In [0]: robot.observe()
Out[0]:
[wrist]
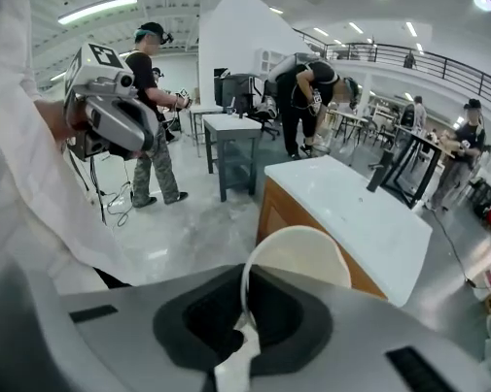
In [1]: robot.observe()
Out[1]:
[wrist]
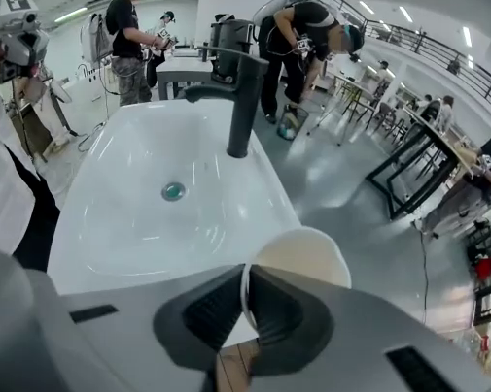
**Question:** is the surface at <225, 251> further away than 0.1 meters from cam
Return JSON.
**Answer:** {"value": true}

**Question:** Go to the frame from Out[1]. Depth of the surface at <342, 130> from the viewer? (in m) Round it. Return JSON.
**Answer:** {"value_m": 1.8}

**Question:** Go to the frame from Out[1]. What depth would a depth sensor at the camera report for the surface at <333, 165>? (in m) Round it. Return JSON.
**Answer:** {"value_m": 1.2}

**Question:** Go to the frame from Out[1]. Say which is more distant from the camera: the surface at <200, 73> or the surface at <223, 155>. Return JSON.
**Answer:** {"value": "surface at <200, 73>"}

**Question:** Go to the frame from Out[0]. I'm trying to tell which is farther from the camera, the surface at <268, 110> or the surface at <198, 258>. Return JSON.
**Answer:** {"value": "surface at <268, 110>"}

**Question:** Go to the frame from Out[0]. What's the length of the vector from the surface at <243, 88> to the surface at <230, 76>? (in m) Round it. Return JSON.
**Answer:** {"value_m": 0.3}

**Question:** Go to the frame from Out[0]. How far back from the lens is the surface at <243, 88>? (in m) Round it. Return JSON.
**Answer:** {"value_m": 2.2}

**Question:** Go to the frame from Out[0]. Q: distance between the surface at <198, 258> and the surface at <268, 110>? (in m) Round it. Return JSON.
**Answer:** {"value_m": 2.5}

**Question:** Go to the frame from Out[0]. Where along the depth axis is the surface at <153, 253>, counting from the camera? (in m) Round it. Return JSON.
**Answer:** {"value_m": 1.0}

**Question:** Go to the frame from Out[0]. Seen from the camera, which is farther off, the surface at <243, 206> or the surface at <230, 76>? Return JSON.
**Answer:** {"value": "surface at <230, 76>"}

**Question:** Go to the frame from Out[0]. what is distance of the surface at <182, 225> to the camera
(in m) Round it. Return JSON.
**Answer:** {"value_m": 1.3}

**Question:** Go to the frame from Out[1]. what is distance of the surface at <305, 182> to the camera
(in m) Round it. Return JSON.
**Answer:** {"value_m": 1.0}

